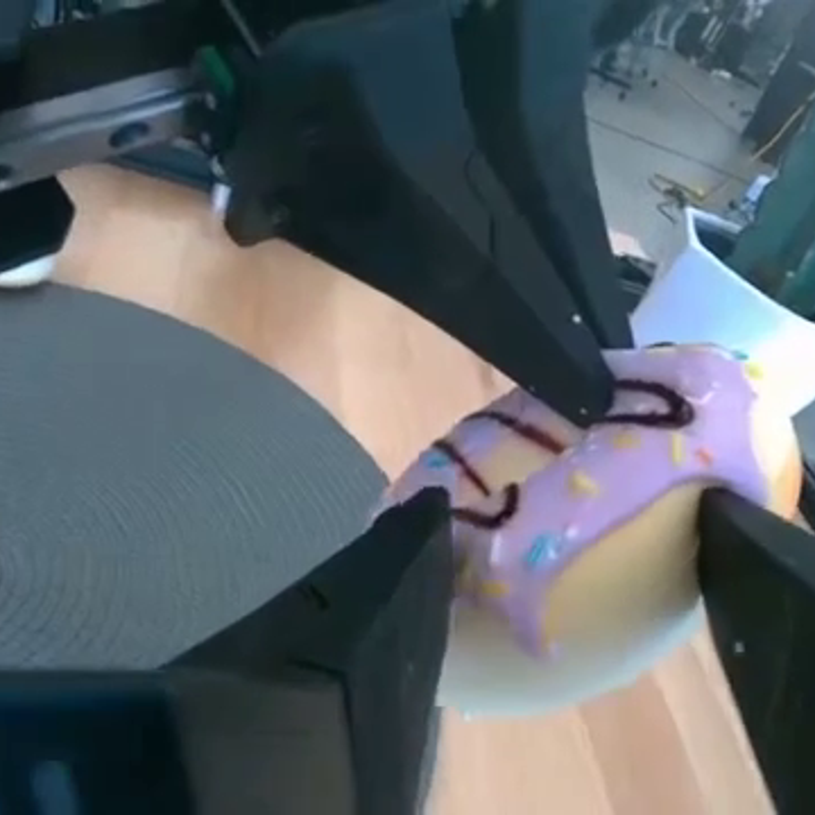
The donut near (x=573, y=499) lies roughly 5 mm from the fingertips.
